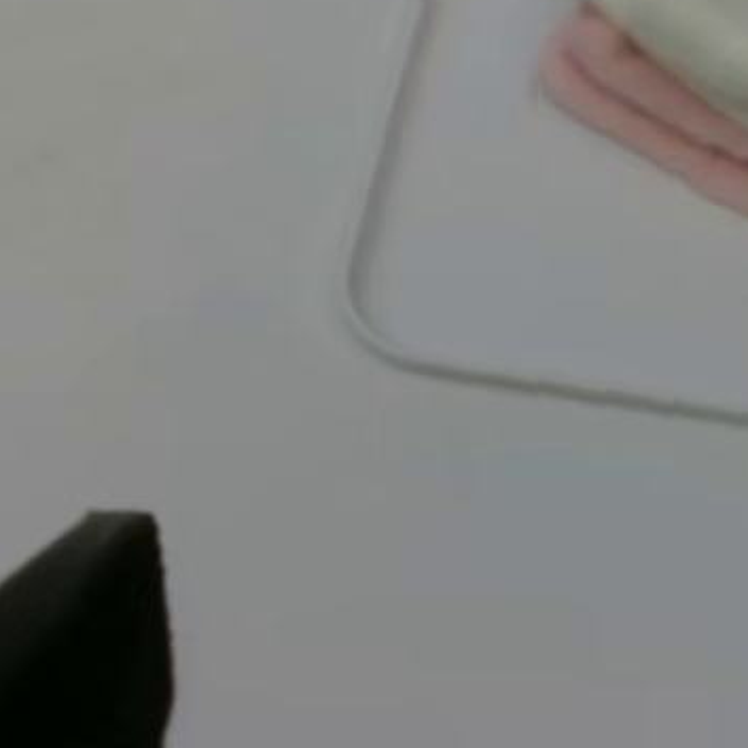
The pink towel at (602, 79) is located 371 millimeters from the end effector's fingertips.
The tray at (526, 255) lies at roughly 462 millimeters from the camera.
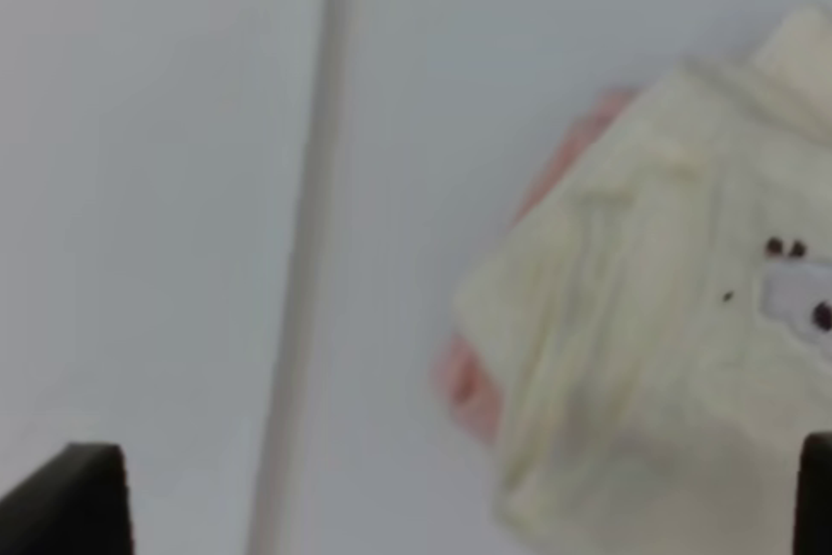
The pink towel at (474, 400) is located 199 millimeters from the end effector's fingertips.
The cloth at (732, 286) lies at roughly 274 millimeters from the camera.
